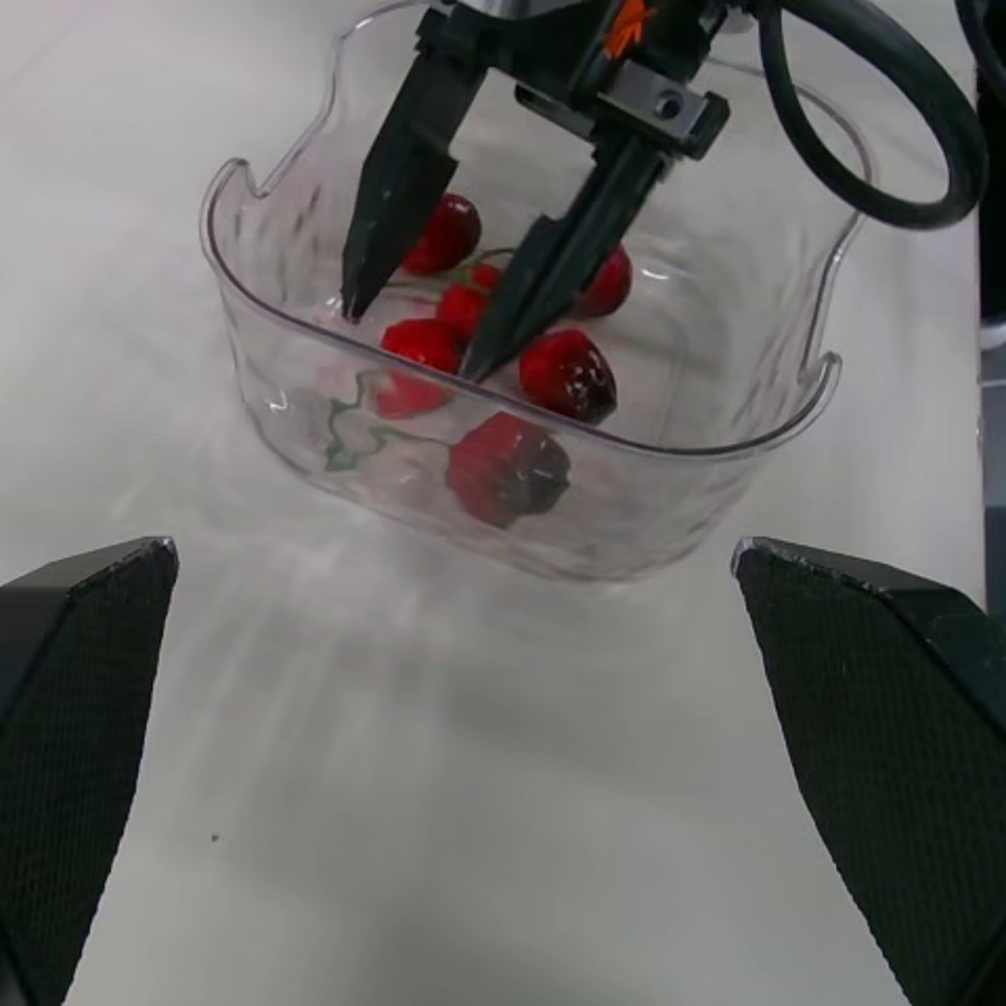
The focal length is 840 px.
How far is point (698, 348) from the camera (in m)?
0.277
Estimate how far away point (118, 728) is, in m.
0.083
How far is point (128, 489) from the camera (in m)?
0.235
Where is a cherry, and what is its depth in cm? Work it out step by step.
Location: (451, 235)
Edge pixels: (426, 275), (471, 201)
Apparent span = sqrt((471 - 426)^2 + (275 - 201)^2) = 87 px
True span ≈ 2.9 cm
Distance from the camera = focal length * true span / apparent span = 840 * 2.9 / 87 = 28.0 cm
